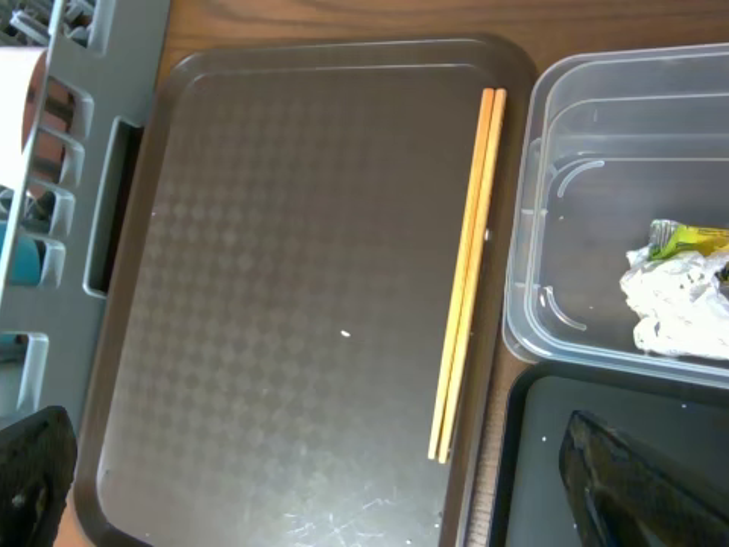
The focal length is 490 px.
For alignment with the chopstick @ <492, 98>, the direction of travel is right.
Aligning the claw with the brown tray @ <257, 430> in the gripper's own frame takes 0.040 m left and 0.176 m down.
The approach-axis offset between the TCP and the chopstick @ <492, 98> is 0.266 m.
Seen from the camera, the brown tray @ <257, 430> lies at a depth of 0.349 m.
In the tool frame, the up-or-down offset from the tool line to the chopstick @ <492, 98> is 0.041 m up.
